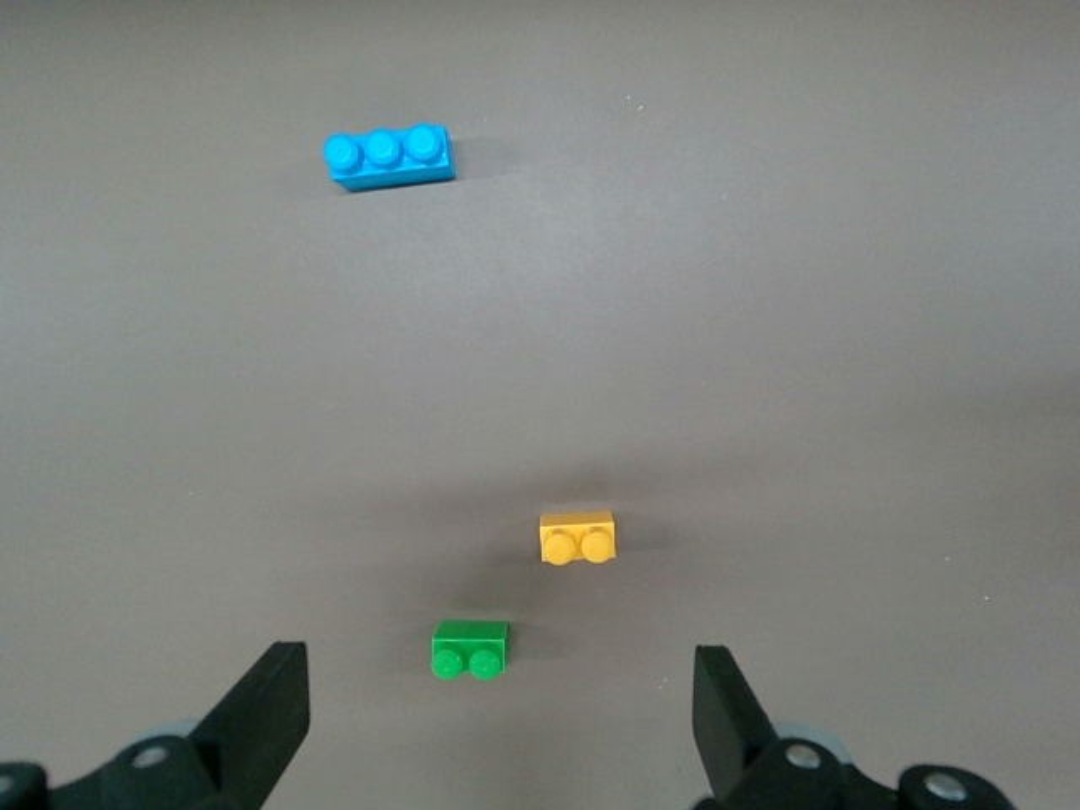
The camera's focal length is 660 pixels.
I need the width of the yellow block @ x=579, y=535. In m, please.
The yellow block @ x=579, y=535 is approximately 0.039 m in width.

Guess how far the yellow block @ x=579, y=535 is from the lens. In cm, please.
The yellow block @ x=579, y=535 lies at roughly 55.7 cm from the camera.

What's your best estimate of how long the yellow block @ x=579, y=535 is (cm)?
Based on the photo, the length of the yellow block @ x=579, y=535 is estimated at 6.2 cm.

